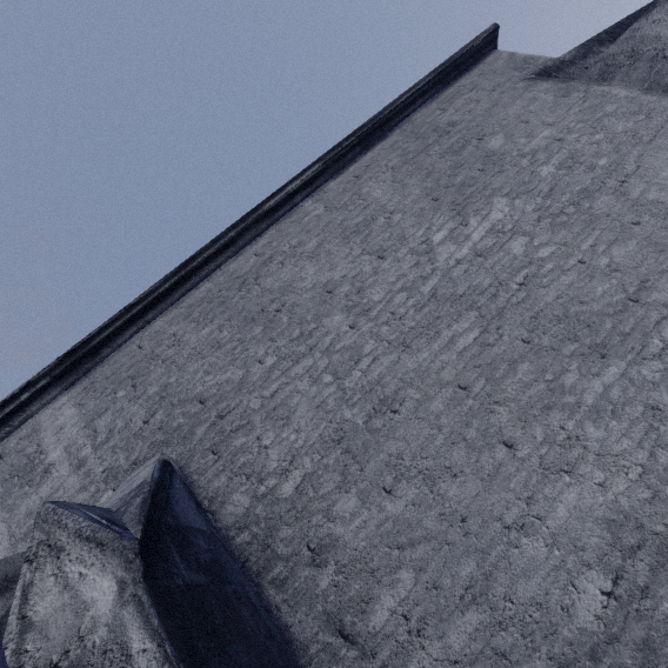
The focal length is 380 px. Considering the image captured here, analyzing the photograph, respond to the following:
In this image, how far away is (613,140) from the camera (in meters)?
4.09

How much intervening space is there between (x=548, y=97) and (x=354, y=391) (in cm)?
453

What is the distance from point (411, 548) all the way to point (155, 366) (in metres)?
2.90

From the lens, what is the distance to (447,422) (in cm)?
282

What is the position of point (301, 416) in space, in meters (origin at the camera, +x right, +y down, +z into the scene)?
(-0.27, 0.69, 3.12)

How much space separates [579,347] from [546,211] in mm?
1573

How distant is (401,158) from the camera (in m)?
4.78

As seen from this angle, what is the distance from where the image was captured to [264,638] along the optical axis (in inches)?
83.1

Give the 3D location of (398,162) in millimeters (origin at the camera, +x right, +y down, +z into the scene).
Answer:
(793, -2121, 4744)

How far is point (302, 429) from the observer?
3056 millimetres

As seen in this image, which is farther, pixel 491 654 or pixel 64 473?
pixel 64 473

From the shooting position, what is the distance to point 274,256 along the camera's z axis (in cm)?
430

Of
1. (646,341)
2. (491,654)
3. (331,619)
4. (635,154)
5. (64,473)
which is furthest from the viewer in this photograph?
(635,154)

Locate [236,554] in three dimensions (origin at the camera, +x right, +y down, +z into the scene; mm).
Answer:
(-695, 1576, 2638)

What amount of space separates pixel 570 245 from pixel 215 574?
3.86m

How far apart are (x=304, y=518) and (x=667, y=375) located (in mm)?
2769

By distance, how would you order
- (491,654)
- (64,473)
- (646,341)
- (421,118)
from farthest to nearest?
1. (421,118)
2. (64,473)
3. (646,341)
4. (491,654)

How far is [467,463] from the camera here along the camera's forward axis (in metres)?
2.63

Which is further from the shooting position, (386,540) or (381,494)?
(381,494)

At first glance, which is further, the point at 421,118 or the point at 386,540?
the point at 421,118

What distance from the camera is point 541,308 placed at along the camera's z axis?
3175 millimetres

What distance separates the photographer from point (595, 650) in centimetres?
197

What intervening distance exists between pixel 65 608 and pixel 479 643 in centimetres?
212
